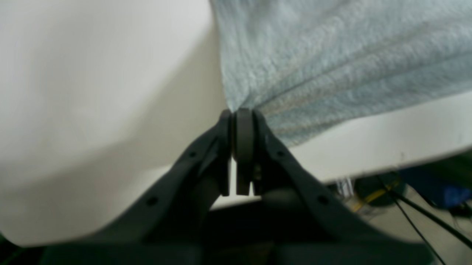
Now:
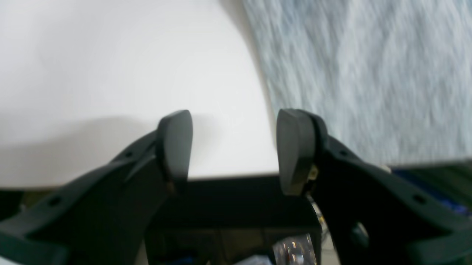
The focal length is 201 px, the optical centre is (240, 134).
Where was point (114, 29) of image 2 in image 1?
[123, 90]
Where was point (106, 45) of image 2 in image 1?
[118, 104]
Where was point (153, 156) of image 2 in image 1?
on the gripper
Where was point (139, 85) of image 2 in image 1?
[150, 132]
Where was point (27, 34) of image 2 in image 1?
[52, 105]
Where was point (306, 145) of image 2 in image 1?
moved
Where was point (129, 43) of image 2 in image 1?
[137, 99]
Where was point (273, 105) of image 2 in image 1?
hidden
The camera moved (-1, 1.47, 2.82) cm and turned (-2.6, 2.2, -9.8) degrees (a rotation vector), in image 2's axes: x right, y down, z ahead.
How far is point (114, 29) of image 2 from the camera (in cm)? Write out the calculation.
Same point in image 1: (123, 90)
Lens distortion: small
With the camera's turn undone = (123, 90) rotated by (2.6, -2.2, 9.8) degrees = (121, 58)
Disparity in y = 58 - 29 = 29 px
Pixels from centre = 58 - 134 = -76 px
Depth = (focal length × move down - pixels from centre × move ahead) / disparity = (201 × 1.47 - (-76) × 2.82) / 29 = (295.47 - (-214.32)) / 29 = 509.79 / 29 = 17.6 cm
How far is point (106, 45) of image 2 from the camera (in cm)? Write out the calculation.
Same point in image 1: (118, 104)
Lens distortion: small
With the camera's turn undone = (118, 104) rotated by (2.6, -2.2, 9.8) degrees = (114, 72)
Disparity in y = 72 - 45 = 27 px
Pixels from centre = 72 - 134 = -62 px
Depth = (focal length × move down - pixels from centre × move ahead) / disparity = (201 × 1.47 - (-62) × 2.82) / 27 = (295.47 - (-174.84)) / 27 = 470.31 / 27 = 17.4 cm
